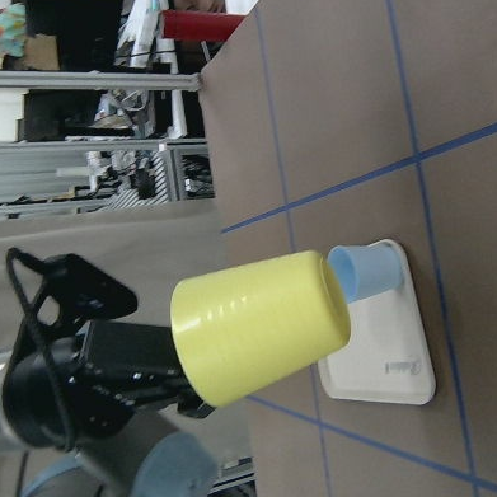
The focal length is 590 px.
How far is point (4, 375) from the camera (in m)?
0.41
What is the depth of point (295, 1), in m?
0.99
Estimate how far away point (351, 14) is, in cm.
84.4
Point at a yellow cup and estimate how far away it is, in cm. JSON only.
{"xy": [252, 323], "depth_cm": 36.5}
